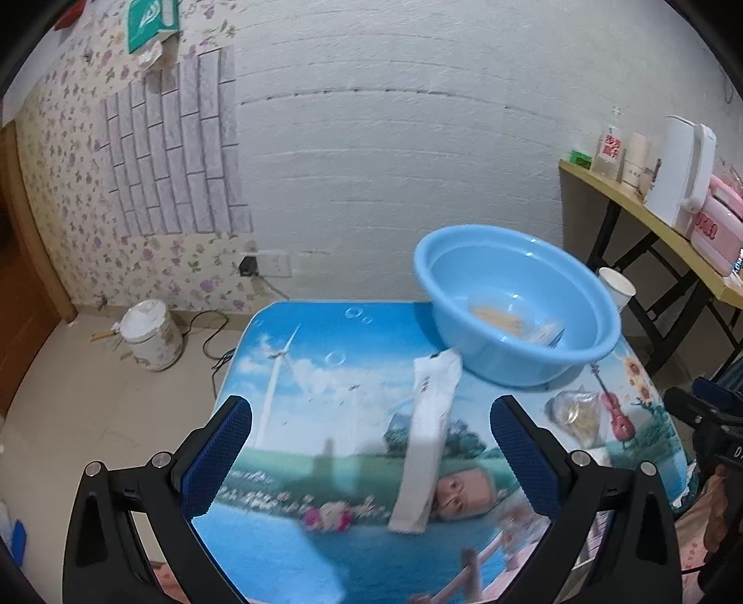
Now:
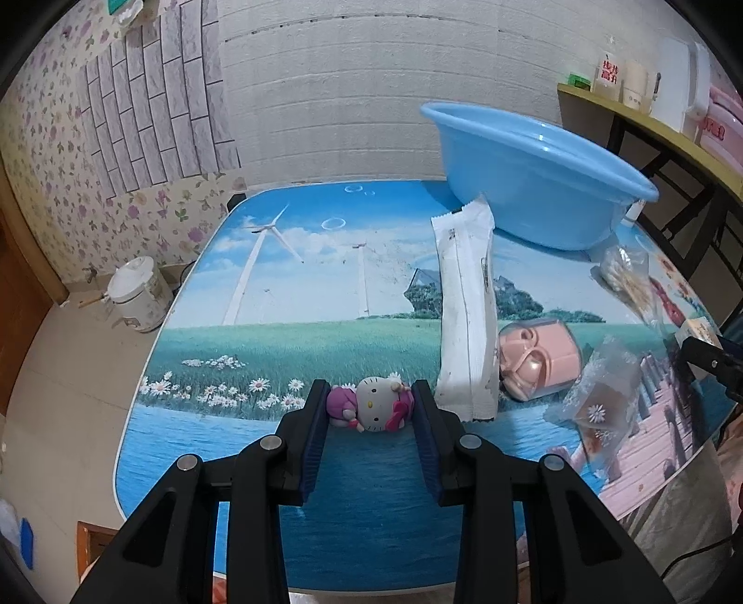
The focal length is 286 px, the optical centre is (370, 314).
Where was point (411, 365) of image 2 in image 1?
[379, 494]
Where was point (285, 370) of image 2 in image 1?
[301, 487]
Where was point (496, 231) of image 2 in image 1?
[465, 374]
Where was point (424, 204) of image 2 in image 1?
[410, 337]
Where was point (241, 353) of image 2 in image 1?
[270, 472]
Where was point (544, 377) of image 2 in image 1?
[461, 511]
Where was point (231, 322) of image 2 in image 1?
[260, 446]
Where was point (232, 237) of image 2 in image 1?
[253, 358]
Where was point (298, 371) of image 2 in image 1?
[310, 490]
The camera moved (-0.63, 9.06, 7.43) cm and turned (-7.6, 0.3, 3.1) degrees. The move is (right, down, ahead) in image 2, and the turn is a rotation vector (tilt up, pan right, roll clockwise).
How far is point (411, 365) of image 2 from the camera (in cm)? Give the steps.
Match in image 1: (379, 494)
Lens distortion: too large to triangulate
Depth by eye ≈ 14.6 cm
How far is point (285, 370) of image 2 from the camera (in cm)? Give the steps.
Match in image 1: (301, 487)
Lens distortion: too large to triangulate
Depth by eye ≈ 14.6 cm
